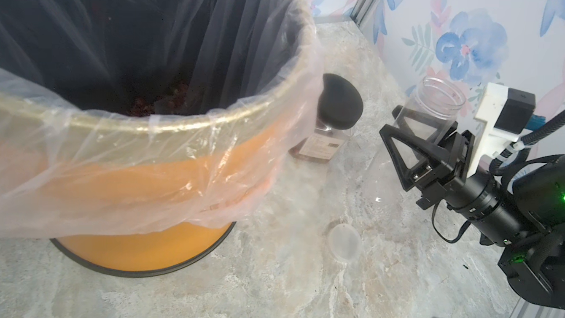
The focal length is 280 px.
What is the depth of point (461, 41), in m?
0.627
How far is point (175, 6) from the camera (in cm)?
27.6
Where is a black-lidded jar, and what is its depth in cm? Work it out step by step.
Location: (340, 109)
Edges: (312, 161), (348, 81)
Span in the image = √((348 - 312)² + (161 - 81)²) = 88 px
Real span ≈ 13.2 cm
Depth = focal length × real span / span in the image = 280 × 13.2 / 88 = 42.0 cm
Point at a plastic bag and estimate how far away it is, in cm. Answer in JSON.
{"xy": [120, 16], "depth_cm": 27.7}
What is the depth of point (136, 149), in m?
0.125
